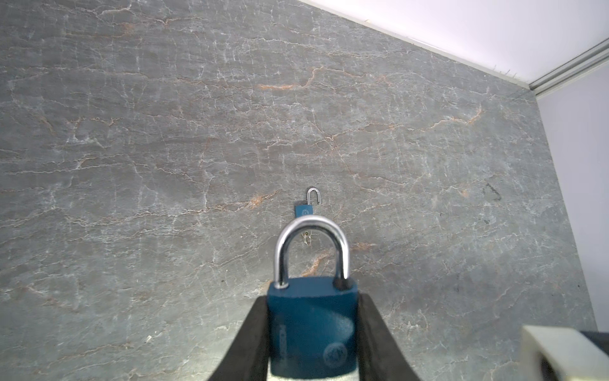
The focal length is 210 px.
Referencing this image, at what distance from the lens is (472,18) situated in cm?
44.9

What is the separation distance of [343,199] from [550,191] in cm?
52.1

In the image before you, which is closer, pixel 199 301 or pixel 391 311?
pixel 199 301

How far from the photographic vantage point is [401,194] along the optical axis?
359mm

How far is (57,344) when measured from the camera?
20.2cm

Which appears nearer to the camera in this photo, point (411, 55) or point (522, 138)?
point (411, 55)

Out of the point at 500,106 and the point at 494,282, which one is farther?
the point at 500,106

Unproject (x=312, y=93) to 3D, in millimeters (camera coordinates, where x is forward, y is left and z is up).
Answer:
(356, -8, 146)

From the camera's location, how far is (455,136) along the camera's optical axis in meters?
0.43

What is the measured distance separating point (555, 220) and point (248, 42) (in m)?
0.70

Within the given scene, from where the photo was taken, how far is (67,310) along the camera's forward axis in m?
0.21

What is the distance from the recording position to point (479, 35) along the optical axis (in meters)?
0.48

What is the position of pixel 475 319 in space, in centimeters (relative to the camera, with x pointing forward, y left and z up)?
(34.2, -26.7, -19.7)

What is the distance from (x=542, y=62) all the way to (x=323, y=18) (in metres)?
0.58

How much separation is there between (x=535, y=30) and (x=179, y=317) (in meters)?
0.82

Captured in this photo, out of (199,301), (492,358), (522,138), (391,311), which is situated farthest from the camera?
(522,138)

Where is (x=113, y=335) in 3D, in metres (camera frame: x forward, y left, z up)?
(0.215, 0.196, -0.138)

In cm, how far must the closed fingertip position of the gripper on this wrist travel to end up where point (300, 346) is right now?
2.8

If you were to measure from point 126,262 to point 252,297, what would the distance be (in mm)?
141

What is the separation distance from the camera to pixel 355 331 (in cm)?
8.2

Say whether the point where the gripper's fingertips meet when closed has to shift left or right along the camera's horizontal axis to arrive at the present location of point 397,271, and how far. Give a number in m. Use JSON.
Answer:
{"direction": "right", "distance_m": 0.135}

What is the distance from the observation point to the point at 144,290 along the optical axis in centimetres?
23.0

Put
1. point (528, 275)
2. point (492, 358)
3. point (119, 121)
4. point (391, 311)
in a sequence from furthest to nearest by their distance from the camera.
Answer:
1. point (528, 275)
2. point (492, 358)
3. point (391, 311)
4. point (119, 121)

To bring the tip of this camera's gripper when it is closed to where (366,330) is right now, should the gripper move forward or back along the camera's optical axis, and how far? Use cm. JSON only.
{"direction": "back", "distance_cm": 2.4}

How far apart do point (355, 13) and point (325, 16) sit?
6.9cm

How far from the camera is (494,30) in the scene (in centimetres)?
47.1

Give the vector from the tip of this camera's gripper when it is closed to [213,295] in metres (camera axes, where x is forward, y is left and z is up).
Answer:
(0.153, 0.109, -0.065)
